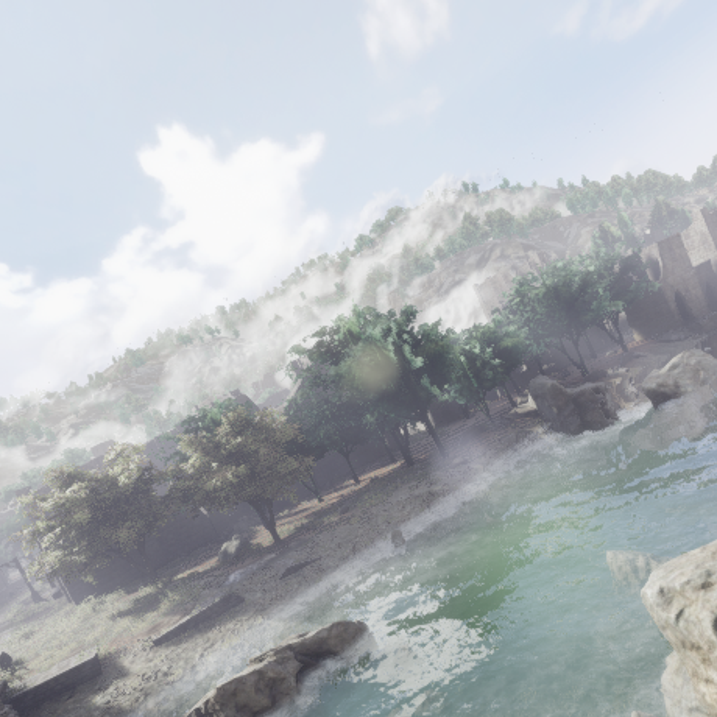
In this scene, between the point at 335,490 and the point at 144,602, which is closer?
the point at 144,602

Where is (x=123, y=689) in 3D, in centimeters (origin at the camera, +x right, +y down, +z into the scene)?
(-877, 1256, 1867)

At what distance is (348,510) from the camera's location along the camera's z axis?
102 ft

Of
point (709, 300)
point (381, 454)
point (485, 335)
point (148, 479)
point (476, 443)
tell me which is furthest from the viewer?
point (709, 300)

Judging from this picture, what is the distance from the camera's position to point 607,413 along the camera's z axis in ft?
119

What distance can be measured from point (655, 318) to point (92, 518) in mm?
57137

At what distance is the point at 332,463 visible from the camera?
48.3 metres

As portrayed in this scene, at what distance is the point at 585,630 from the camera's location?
12943 millimetres

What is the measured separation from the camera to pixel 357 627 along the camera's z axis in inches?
619

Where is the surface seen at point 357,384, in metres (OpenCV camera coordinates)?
(0.08, 1.97, 34.70)

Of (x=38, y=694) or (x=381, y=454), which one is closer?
(x=38, y=694)

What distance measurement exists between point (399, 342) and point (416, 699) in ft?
83.3

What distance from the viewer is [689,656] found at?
7.69 metres

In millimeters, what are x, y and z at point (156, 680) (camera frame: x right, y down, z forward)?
(-7653, 12379, 18834)

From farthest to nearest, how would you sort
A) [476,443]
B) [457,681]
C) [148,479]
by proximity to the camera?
[476,443] → [148,479] → [457,681]

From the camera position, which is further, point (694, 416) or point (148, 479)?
point (148, 479)

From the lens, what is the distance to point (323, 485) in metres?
45.4

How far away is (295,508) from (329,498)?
3.66 meters

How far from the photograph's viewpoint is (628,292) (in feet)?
168

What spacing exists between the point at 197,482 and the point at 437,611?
16148mm

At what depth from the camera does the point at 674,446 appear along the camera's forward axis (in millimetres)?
24057

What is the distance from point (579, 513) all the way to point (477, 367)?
20.3 metres

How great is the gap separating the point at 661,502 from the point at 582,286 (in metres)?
30.3
